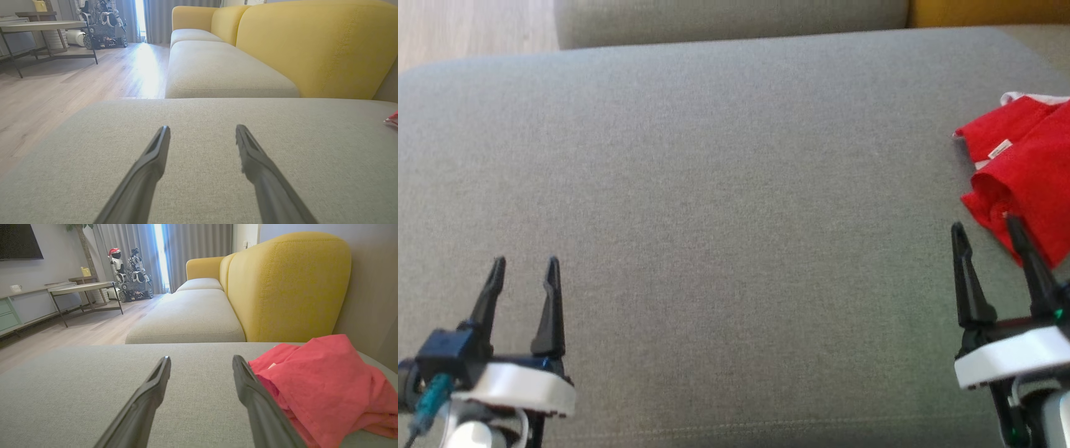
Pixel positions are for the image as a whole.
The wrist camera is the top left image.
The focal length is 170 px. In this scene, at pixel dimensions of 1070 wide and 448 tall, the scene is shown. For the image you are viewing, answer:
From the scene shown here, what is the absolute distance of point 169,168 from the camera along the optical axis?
244 mm

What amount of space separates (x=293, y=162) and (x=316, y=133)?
0.109 m

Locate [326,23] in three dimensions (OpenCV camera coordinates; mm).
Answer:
(488, -340, 619)

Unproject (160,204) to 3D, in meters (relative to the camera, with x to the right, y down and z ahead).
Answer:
(-0.046, 0.113, 0.201)

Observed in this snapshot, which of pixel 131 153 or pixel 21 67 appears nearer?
pixel 131 153

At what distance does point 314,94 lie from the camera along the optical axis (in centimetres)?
68.1

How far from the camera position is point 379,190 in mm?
217

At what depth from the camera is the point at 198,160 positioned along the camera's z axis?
258 millimetres

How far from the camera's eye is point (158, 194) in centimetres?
21.1

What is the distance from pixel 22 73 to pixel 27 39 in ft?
1.766

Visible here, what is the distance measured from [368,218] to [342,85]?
621mm

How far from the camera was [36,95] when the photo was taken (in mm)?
1248

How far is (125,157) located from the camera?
0.263 metres

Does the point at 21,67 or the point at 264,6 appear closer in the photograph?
the point at 264,6

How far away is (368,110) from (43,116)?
5.053ft

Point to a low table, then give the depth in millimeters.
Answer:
(41, 25), 1452 millimeters

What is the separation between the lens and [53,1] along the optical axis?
263.5 cm

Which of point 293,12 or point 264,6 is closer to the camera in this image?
point 293,12
